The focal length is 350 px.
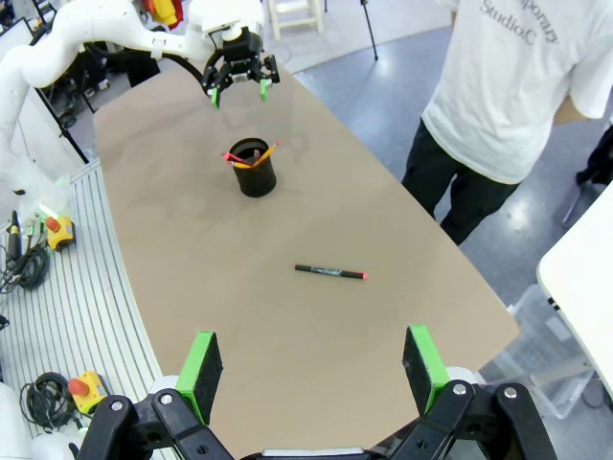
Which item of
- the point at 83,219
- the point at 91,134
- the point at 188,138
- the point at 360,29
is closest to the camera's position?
the point at 188,138

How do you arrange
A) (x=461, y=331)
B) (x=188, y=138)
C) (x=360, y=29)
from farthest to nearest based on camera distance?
(x=360, y=29) > (x=188, y=138) > (x=461, y=331)

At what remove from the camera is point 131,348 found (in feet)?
2.40

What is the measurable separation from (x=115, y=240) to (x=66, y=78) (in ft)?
10.00

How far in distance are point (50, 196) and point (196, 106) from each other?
1.821 feet

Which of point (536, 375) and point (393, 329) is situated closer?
point (393, 329)

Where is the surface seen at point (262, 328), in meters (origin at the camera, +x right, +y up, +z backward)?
(-0.077, -0.159, -0.596)

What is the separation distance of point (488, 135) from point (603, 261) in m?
0.41

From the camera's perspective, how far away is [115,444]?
0.07 metres

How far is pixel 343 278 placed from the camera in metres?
0.63

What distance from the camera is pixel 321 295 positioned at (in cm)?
61.5

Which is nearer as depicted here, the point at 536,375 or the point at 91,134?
the point at 536,375

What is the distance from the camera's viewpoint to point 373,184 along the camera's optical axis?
722 millimetres

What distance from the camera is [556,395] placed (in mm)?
1191

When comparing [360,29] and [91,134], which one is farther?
[360,29]

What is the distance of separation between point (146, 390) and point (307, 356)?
41.3 cm

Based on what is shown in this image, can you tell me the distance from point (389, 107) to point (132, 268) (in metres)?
1.96

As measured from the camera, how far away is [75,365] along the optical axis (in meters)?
0.71

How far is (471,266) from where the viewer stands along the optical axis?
612 millimetres

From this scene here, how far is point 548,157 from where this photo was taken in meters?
1.86

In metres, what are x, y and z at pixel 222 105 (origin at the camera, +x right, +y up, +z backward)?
(-0.231, 0.364, -0.893)

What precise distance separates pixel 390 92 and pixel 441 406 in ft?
8.02

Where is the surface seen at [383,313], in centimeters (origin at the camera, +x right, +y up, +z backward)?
(13.5, -13.3, -58.9)
